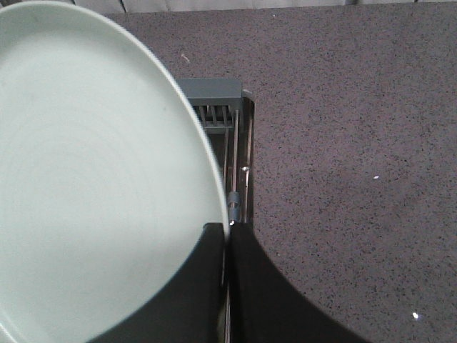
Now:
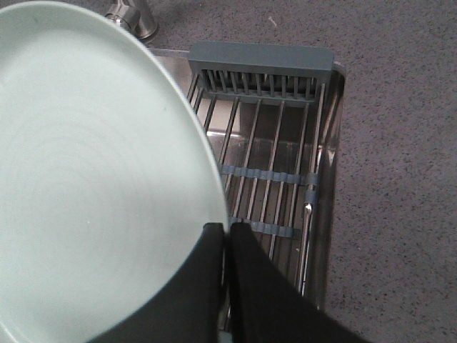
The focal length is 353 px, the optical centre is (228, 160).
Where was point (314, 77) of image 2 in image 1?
[229, 105]
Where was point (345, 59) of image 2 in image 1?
[252, 87]
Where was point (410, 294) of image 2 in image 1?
[326, 289]
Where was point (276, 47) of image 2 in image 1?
[190, 81]
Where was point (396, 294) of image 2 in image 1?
[314, 291]
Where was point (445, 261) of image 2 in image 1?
[351, 254]
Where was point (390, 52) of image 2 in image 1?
[290, 77]
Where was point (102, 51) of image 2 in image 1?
moved
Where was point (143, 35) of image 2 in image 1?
hidden
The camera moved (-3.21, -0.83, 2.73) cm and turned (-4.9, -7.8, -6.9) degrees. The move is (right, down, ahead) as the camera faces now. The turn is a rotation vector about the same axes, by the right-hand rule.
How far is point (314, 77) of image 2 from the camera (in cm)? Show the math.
In image 1: (229, 105)
Lens distortion: small
With the camera's turn undone = (229, 105) rotated by (4.9, 7.8, 6.9) degrees = (286, 76)
Parallax in x = 286 − 314 = -28 px
Pixels from centre = 286 − 228 = 58 px
Depth = (focal length × move right − pixels from centre × move ahead) ÷ parallax = (353 × (-3.21) − 58 × 2.73) ÷ (-28) = (-1133.13 − 158.34) ÷ (-28) = -1291.47 ÷ (-28) = 46.1 cm
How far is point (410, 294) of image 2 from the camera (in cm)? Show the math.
In image 1: (326, 289)
Lens distortion: small
With the camera's turn undone = (326, 289) rotated by (4.9, 7.8, 6.9) degrees = (361, 275)
Parallax in x = 361 − 410 = -49 px
Pixels from centre = 361 − 228 = 133 px
Depth = (focal length × move right − pixels from centre × move ahead) ÷ parallax = (353 × (-3.21) − 133 × 2.73) ÷ (-49) = (-1133.13 − 363.09) ÷ (-49) = -1496.22 ÷ (-49) = 30.5 cm
